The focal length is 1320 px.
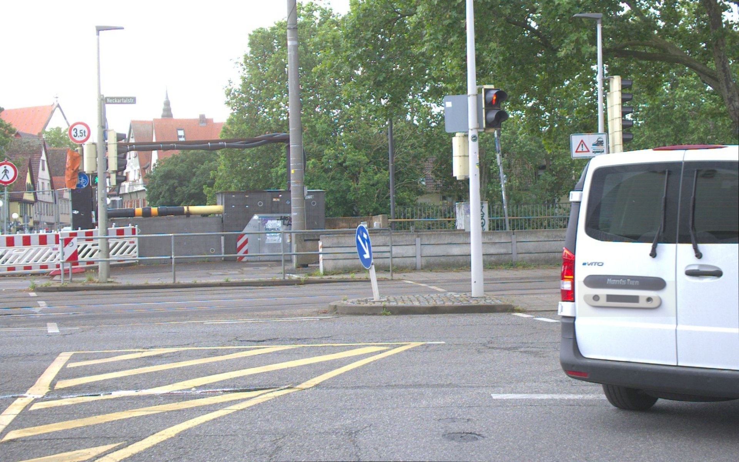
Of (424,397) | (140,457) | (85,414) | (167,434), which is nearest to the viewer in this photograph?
(140,457)

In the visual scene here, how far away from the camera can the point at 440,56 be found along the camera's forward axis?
34.2 metres

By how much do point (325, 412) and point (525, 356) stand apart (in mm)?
3517

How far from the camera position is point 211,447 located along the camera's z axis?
8252 mm

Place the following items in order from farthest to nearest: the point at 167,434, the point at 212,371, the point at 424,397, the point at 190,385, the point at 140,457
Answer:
1. the point at 212,371
2. the point at 190,385
3. the point at 424,397
4. the point at 167,434
5. the point at 140,457

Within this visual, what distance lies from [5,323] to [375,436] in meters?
10.2

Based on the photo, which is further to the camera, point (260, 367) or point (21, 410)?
point (260, 367)

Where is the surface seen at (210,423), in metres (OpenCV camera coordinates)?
(-1.08, 1.36, 9.13)

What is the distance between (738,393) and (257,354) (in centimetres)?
646

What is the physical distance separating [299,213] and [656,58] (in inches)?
415

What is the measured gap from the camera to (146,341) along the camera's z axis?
14661mm

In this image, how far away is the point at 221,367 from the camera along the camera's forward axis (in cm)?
1220

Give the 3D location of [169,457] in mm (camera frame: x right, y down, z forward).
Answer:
(-1206, 1400, 8038)

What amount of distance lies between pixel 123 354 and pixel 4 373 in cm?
155

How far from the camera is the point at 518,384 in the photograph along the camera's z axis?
11145 millimetres

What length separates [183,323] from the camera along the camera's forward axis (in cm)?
1691

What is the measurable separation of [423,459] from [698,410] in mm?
1730

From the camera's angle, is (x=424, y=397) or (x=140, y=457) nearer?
(x=140, y=457)

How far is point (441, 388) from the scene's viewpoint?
1093 centimetres

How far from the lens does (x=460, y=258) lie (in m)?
28.3

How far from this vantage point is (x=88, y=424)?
9.12 meters

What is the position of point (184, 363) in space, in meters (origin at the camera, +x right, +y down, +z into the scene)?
(-1.74, 1.30, 12.60)

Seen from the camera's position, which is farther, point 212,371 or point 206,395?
point 212,371
